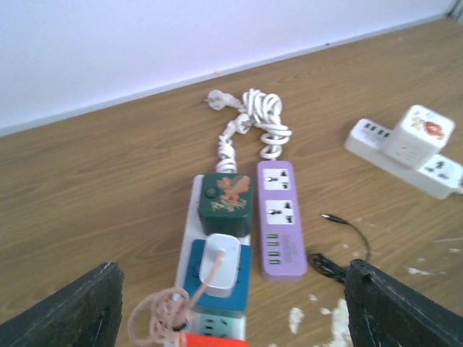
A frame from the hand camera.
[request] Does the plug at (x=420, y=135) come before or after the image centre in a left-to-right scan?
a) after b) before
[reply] a
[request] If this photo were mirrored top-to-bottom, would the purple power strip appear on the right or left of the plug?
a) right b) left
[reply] b
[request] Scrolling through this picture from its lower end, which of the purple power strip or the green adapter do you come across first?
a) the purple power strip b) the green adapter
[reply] a
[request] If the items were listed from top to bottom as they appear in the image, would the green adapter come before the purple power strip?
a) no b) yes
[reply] b
